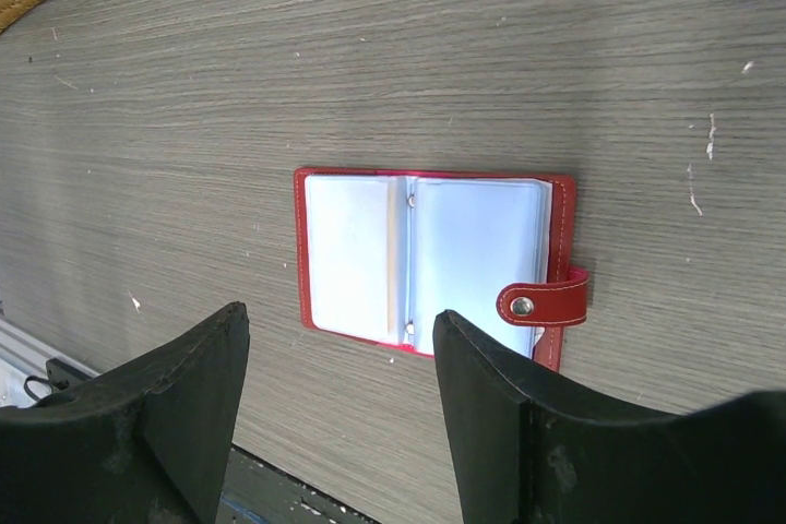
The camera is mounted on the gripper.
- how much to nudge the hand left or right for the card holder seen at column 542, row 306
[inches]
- 3.3 inches to the right.
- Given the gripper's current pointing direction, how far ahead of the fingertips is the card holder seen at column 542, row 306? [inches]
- Close to 1.3 inches.
